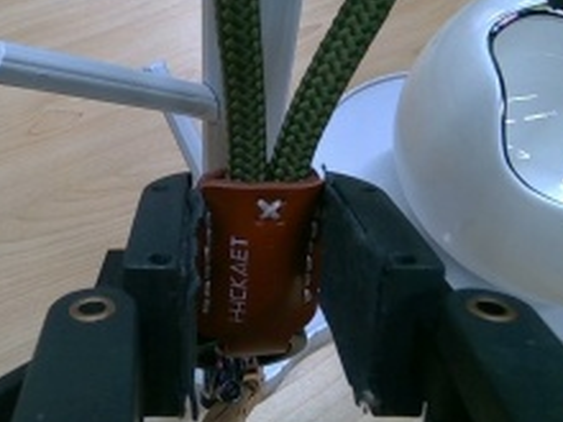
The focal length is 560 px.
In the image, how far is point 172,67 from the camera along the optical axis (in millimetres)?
331

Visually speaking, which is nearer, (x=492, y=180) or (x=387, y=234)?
(x=387, y=234)

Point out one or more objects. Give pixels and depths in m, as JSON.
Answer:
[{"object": "orange leather tag", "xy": [257, 259], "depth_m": 0.096}, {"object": "short white peg", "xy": [95, 80], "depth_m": 0.088}]

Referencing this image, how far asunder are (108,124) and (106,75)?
8.62 inches

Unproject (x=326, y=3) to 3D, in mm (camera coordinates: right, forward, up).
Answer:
(30, 386, 143)

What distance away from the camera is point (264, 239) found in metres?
0.096

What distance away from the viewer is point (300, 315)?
102mm

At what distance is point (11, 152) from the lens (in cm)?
27.6

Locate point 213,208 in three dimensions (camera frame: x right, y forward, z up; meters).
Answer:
(-0.012, 0.095, 0.000)

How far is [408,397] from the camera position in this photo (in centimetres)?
8.5

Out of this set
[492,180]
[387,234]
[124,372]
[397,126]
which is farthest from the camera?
[397,126]

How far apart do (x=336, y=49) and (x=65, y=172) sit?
8.58 inches

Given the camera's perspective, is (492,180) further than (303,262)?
Yes

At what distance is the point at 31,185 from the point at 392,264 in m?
0.236

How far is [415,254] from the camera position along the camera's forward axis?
0.263 feet

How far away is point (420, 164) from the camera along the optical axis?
22.3 centimetres

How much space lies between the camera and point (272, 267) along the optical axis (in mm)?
97

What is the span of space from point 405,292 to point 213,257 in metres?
0.034
